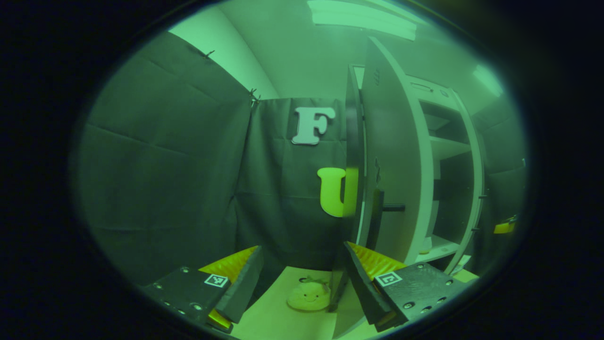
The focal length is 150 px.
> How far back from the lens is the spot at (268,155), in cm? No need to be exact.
~102 cm
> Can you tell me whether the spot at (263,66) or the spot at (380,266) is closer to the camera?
The spot at (380,266)
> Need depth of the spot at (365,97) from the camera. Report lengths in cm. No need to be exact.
~37 cm
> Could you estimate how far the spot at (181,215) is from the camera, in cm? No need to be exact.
~49 cm
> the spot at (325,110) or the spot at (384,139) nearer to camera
The spot at (384,139)
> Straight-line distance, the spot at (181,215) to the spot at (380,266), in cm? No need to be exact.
~74 cm
